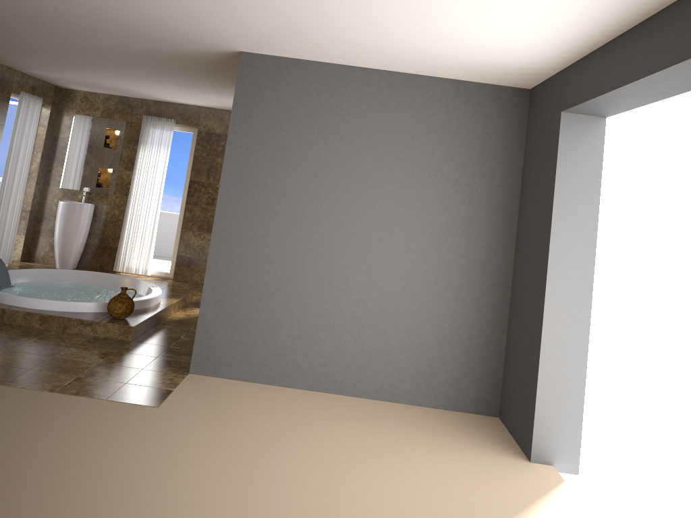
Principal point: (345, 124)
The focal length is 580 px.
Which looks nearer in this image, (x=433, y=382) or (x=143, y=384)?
(x=143, y=384)

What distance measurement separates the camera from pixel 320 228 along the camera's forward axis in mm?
4504

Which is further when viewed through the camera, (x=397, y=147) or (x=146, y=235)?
(x=146, y=235)

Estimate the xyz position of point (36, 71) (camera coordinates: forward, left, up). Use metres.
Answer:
(7.30, 3.87, 0.67)

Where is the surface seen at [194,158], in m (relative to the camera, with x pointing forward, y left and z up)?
(8.40, 2.18, -0.49)

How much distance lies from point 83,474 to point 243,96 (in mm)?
2692

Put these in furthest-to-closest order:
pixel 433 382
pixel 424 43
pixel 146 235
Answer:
pixel 146 235
pixel 433 382
pixel 424 43

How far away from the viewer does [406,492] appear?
2993 millimetres

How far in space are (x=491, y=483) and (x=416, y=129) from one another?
2.39 meters

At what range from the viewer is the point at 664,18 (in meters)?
2.67

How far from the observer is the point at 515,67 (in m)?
4.05

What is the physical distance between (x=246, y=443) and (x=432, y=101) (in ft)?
8.85

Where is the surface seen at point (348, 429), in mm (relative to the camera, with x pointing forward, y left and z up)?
(3719, -19, -1942)

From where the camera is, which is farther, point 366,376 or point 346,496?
point 366,376

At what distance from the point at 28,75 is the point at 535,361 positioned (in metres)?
6.96

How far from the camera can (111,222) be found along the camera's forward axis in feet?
27.2

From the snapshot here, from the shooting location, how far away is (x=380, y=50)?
13.4 ft

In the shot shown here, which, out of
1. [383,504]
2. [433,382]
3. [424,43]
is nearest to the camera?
[383,504]

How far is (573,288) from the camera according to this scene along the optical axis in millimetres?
3716

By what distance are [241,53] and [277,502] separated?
3092 millimetres

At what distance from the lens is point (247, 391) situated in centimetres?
416

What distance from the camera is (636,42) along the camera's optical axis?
292 centimetres

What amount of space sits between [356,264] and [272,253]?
2.14ft
